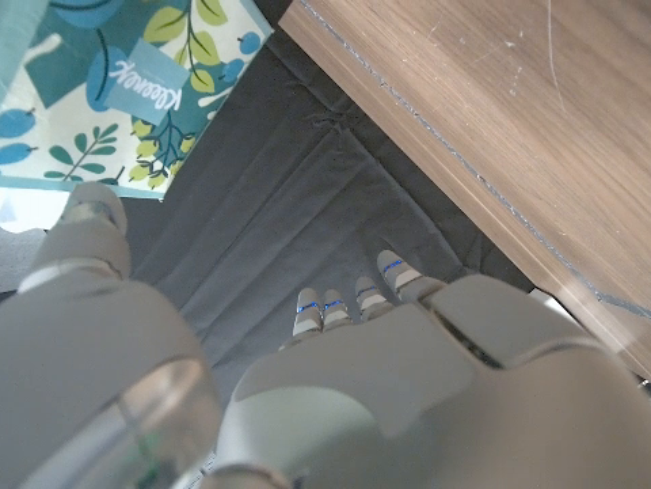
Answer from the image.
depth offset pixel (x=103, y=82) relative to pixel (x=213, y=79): -4.3 centimetres
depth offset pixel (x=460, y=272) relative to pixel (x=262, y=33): 45.5 centimetres
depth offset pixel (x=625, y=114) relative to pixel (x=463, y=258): -49.3 centimetres
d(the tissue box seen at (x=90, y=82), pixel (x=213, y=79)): 6.3 centimetres
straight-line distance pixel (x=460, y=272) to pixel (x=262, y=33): 58.2 centimetres
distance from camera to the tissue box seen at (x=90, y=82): 12.8 centimetres
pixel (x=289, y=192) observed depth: 71.5 centimetres
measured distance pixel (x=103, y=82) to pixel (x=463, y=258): 63.8 centimetres
